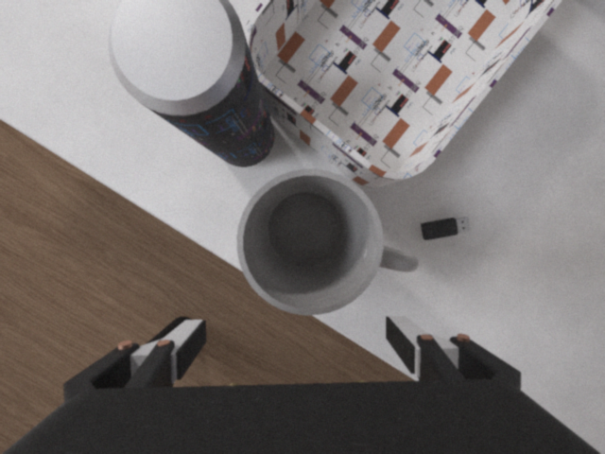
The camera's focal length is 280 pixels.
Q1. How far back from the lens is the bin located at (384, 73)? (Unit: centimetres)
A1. About 23.2 cm

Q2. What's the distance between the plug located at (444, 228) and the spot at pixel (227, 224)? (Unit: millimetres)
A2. About 186 mm

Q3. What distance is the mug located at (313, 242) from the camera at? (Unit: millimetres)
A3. About 238 mm

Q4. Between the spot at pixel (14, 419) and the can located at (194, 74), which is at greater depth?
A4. The spot at pixel (14, 419)

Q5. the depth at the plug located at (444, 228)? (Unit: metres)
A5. About 0.233 m

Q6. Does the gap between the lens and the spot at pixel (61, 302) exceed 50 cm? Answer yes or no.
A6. Yes

